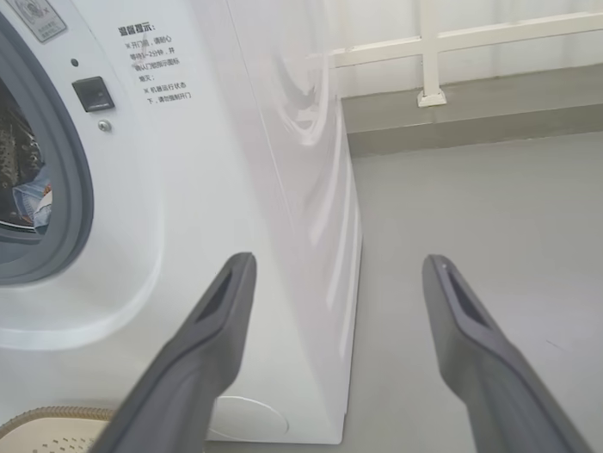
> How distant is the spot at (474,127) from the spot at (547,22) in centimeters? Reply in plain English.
The direct distance between the spot at (547,22) and the spot at (474,127) works out to 26.1 centimeters.
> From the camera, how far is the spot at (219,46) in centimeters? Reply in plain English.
Along the camera's viewing axis, the spot at (219,46) is 23.6 centimeters out.
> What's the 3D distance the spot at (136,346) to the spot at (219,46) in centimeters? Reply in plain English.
A string stretched from the spot at (136,346) to the spot at (219,46) would measure 30.9 centimeters.
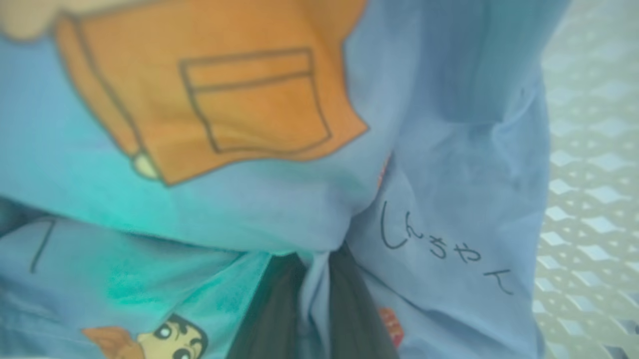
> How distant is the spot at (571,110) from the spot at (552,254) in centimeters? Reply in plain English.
The direct distance between the spot at (552,254) and the spot at (571,110) works out to 13.1 centimeters.
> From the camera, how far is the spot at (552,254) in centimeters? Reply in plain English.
Along the camera's viewing axis, the spot at (552,254) is 21.7 centimeters out.
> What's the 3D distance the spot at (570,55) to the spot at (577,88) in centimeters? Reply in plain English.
A string stretched from the spot at (570,55) to the spot at (577,88) would measure 2.8 centimeters.
